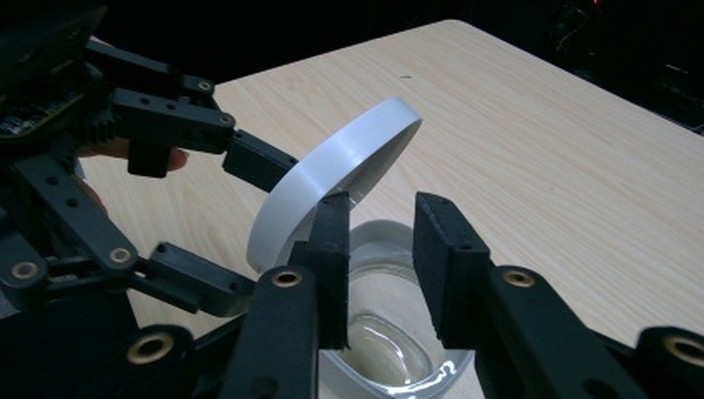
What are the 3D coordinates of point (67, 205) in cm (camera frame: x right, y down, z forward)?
(-8.9, 0.2, 11.2)

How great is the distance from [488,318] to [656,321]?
0.284 m

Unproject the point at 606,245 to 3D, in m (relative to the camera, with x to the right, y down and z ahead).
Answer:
(0.220, 0.040, 0.309)

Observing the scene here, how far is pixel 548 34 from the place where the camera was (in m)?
1.694

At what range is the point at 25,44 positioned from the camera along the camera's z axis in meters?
0.099

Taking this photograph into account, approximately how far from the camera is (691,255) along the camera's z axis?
1.007ft

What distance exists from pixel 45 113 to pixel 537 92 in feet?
1.658

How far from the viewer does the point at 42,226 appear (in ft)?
0.388

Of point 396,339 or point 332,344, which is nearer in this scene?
point 332,344

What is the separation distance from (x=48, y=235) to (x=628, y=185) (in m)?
0.451

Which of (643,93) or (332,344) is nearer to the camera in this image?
(332,344)

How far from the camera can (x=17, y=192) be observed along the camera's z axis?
0.374 feet

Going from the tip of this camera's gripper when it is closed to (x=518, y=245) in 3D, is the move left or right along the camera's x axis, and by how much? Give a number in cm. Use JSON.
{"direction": "right", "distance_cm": 13.2}

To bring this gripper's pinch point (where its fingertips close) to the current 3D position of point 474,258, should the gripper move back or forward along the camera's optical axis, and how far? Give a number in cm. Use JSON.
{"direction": "back", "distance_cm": 3.8}

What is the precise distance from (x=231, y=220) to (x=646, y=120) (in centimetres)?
49.9

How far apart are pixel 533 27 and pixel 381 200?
154.2 cm

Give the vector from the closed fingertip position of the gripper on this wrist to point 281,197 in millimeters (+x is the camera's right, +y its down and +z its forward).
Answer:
(-31, -7, 4)

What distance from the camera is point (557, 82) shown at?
19.45 inches

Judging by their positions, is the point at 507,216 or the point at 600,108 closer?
the point at 507,216

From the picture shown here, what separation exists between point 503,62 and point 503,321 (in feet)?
1.794

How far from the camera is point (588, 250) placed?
0.304m

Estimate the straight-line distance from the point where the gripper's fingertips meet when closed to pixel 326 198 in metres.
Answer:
0.018

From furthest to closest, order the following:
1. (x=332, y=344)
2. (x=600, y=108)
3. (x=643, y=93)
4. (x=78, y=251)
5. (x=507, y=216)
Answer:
(x=643, y=93) → (x=600, y=108) → (x=507, y=216) → (x=78, y=251) → (x=332, y=344)

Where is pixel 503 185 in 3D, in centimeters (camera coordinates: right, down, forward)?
(14.8, -1.3, 35.0)

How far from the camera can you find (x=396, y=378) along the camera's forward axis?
229mm

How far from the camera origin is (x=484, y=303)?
71mm

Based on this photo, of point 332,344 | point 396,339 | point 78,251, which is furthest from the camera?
point 396,339
